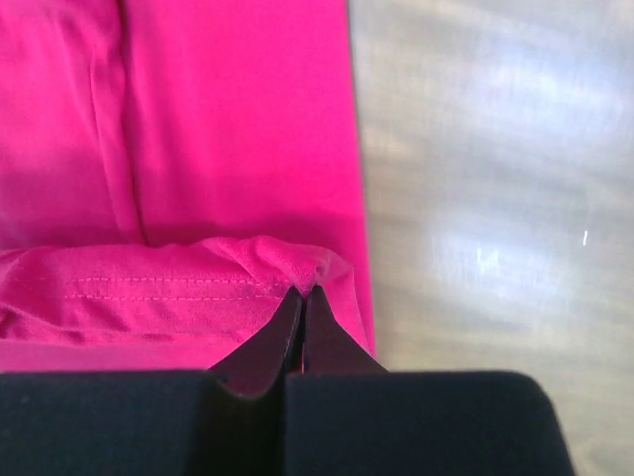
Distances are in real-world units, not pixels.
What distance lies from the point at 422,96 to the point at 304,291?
0.331 ft

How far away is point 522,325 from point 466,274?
0.041 meters

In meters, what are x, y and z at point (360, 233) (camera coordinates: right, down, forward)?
(0.021, -0.002, 0.204)

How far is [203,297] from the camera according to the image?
159 millimetres

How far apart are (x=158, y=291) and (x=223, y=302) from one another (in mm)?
26

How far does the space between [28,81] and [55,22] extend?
31mm

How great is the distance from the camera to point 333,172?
0.194 m

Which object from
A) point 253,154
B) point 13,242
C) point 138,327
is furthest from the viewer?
point 13,242

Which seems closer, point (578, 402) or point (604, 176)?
point (604, 176)

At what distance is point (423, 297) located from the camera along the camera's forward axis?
0.711 feet

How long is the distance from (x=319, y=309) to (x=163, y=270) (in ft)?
0.238

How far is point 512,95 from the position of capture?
0.584 feet

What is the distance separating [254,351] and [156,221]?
129 mm

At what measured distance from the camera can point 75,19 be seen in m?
0.174

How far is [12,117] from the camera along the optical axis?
0.649 ft

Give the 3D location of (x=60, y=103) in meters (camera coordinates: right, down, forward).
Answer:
(-0.113, -0.059, 0.191)

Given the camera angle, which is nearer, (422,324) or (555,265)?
(555,265)

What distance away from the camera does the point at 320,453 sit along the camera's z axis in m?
0.030

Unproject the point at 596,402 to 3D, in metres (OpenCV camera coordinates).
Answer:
(0.148, 0.087, 0.225)

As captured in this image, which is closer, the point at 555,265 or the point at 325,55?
the point at 325,55

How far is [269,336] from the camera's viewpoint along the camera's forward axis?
3.90 inches

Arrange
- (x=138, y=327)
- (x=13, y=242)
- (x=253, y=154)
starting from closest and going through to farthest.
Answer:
(x=138, y=327) < (x=253, y=154) < (x=13, y=242)

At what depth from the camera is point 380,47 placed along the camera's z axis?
0.586 ft
